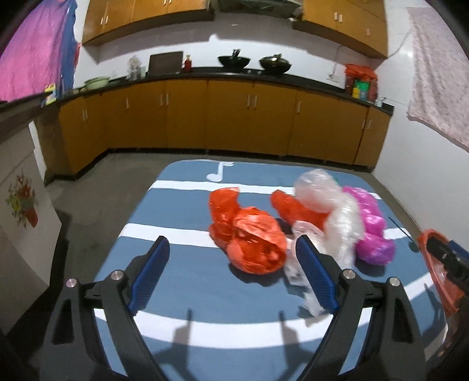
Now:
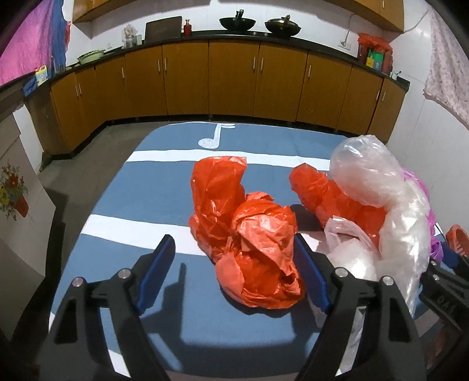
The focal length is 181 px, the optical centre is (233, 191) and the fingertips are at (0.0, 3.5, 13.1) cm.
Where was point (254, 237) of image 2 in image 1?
[246, 227]
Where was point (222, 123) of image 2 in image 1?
[223, 161]
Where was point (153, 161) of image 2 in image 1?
[174, 189]
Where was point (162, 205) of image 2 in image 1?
[185, 218]
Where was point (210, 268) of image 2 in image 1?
[223, 255]
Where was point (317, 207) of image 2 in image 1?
[287, 216]
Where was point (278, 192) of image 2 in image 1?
[263, 209]
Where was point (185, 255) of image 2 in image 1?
[204, 247]
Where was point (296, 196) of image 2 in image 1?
[275, 211]
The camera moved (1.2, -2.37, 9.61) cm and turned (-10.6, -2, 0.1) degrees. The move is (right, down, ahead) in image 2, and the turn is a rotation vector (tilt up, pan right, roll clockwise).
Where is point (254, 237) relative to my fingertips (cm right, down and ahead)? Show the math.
Match in image 1: (246, 227)
Lens distortion: small
With the camera's turn undone = (246, 227) rotated by (10.6, 2, -0.1) degrees = (252, 193)
Parallax in y = 193 − 237 = -44 px
Pixels from centre = 193 − 191 = 2 px
Depth = (focal length × move down − pixels from centre × move ahead) / parallax = (181 × (-2.37) − 2 × 9.61) / (-44) = (-428.97 − 19.22) / (-44) = -448.19 / (-44) = 10.2 cm
Right of the camera = (x − centre x) × depth / focal length = (254 − 233) × 10.2 / 181 = 1.2 cm
Down from the camera = (y − centre y) × depth / focal length = (237 − 191) × 10.2 / 181 = 2.6 cm
From the fingertips = (right, down, depth) − fingertips = (1.2, 2.6, 10.2) − (0.0, 3.5, 13.1) = (1.2, -0.9, -2.9) cm
Is that point where the fingertips would close? maybe
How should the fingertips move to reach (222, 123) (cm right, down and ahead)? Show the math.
Match in image 1: (223, 161)
Lens distortion: small
With the camera's turn undone = (223, 161) rotated by (10.6, 2, -0.1) degrees = (229, 125)
Parallax in x = 229 − 222 = 7 px, too small to triangulate
Depth by eye ≈ 32.1 cm
Right of the camera ≈ -2.1 cm
Down from the camera ≈ -12.6 cm
From the fingertips = (right, down, depth) − fingertips = (-2.1, -12.6, 32.1) − (0.0, 3.5, 13.1) = (-2.1, -16.1, 19.0) cm
Is that point where the fingertips would close? no
